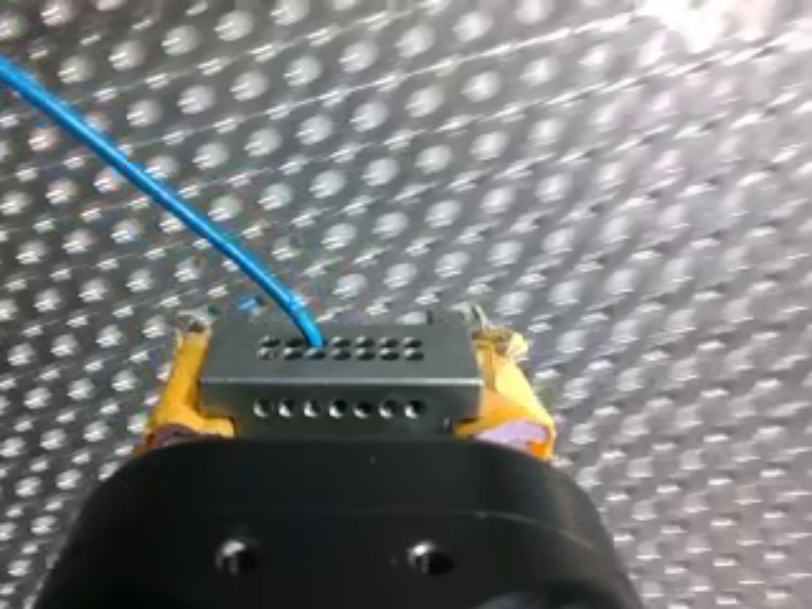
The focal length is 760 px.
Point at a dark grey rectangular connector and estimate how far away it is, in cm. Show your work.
Location: (389, 384)
Edge pixels: (201, 381), (477, 375)
Apparent size = sqrt((477 - 201)^2 + (381 - 375)^2) = 276 px
Physical size: about 4.3 cm
Distance from the camera = focal length * physical size / apparent size = 760 * 4.3 / 276 = 11.8 cm
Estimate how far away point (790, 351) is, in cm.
28.7
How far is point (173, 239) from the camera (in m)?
0.295
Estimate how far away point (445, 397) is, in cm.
11.7
